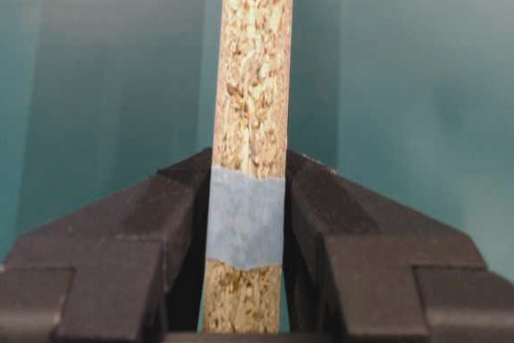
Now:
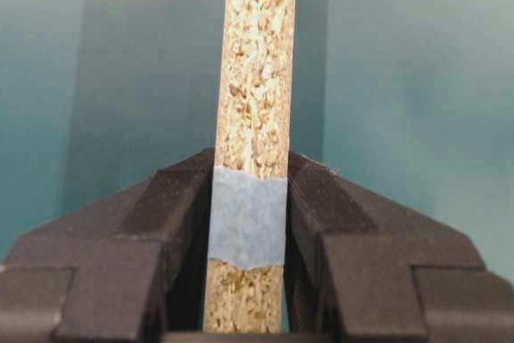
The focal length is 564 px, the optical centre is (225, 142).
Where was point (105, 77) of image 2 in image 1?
[122, 99]
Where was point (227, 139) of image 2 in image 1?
moved
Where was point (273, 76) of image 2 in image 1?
moved
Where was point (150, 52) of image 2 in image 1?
[161, 76]
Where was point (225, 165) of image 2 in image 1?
moved
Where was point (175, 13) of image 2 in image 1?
[182, 39]
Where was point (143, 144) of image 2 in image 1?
[156, 158]
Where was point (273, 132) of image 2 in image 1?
moved
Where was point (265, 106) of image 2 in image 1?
moved
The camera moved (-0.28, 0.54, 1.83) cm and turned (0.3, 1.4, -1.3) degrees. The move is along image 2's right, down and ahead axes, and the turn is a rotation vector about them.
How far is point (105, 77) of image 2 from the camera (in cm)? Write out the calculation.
In image 1: (122, 99)
Lens distortion: small
Without the rotation = (122, 99) rotated by (-0.3, -1.4, 1.3) degrees = (109, 99)
Parallax in y = 99 - 77 = 22 px
Pixels from centre = 99 - 142 = -43 px
Depth = (focal length * move down - pixels from centre * move ahead) / parallax = (564 * 0.54 - (-43) * 1.83) / 22 = (304.56 - (-78.69)) / 22 = 383.25 / 22 = 17.4 cm
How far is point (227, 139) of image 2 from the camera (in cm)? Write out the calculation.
In image 1: it moved, so can't triangulate
Estimated depth ≈ 13.8 cm
